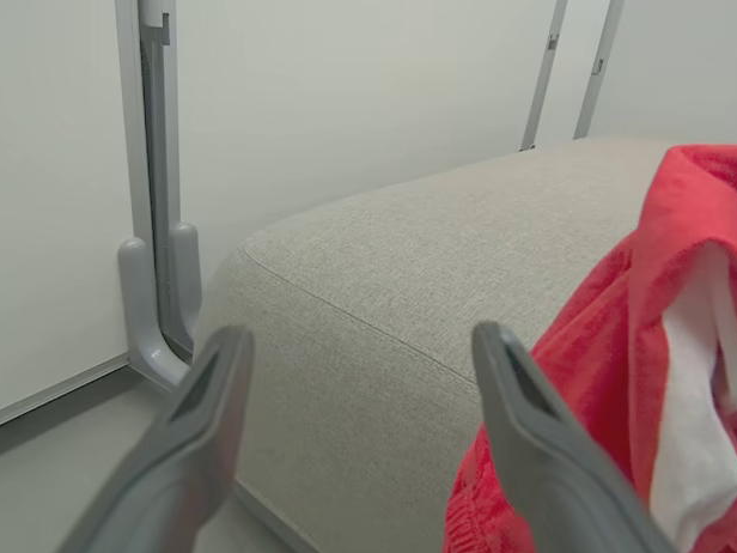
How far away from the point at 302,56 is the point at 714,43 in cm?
87.1

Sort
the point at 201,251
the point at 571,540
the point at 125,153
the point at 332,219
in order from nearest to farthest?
the point at 571,540 < the point at 332,219 < the point at 125,153 < the point at 201,251

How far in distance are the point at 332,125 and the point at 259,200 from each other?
0.174 meters

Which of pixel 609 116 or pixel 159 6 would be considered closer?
pixel 159 6

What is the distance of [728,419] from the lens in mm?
160

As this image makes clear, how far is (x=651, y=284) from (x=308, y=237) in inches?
16.37

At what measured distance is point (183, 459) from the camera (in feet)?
0.251

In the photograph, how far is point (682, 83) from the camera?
1.233 meters

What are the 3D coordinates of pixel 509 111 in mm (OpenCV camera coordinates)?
(326, -381, 1361)

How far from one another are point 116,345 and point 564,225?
0.582 metres

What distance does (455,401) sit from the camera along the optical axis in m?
0.379

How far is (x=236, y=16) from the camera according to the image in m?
0.744

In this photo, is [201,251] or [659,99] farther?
[659,99]

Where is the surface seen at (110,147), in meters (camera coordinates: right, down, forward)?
(-0.294, -0.147, 0.676)

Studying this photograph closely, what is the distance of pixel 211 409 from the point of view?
3.31 inches

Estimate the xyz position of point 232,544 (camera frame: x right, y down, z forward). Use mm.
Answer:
(-150, 296, 636)

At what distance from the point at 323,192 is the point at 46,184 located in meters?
0.455

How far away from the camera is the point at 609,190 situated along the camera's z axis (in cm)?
66.4

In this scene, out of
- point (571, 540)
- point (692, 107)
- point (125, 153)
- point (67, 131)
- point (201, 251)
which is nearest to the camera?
point (571, 540)

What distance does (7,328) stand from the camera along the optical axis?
64.7cm

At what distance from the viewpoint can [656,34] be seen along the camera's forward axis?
1242mm

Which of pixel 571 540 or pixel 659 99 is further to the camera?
pixel 659 99

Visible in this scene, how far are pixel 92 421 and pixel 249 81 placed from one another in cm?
50.2
